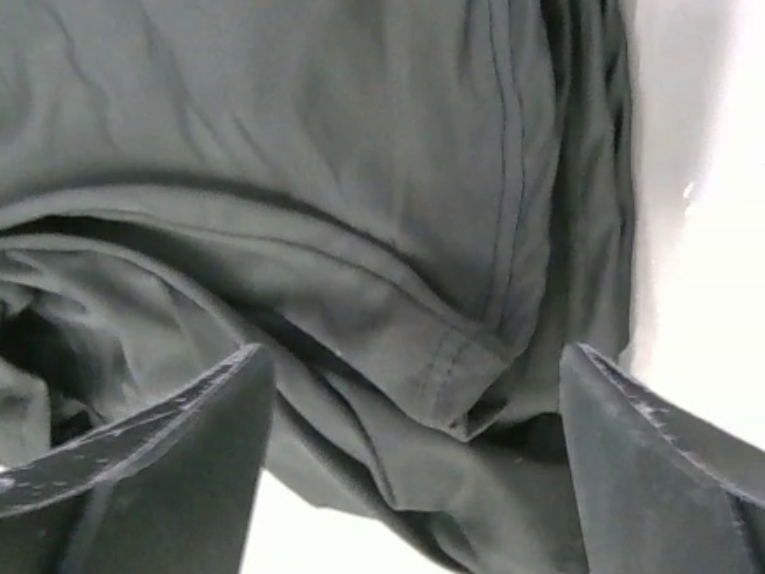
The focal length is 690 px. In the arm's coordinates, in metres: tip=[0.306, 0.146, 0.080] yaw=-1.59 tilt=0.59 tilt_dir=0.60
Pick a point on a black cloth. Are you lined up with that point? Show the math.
Black cloth: pixel (300, 114)
Spot straight below the gripper: (489, 265)
Gap right in the picture ≈ -0.059 m
Gap up in the picture ≈ 0.038 m
Picture right, in the arm's axes = (cos(yaw), sin(yaw)) = (cos(-1.59), sin(-1.59)) = (-0.019, -1.000)
Picture up, in the arm's axes = (-sin(yaw), cos(yaw)) = (1.000, -0.019)
Move = gap right × picture right + gap up × picture up = -0.059 × (-0.019, -1.000) + 0.038 × (1.000, -0.019) = (0.039, 0.058) m
Target = tip + move = (0.306, 0.146) + (0.039, 0.058) = (0.345, 0.204) m
Distance to move = √(0.039² + 0.058²) = 0.070 m
Lined up (within 0.02 m)? 0.070 ≥ 0.02, so no
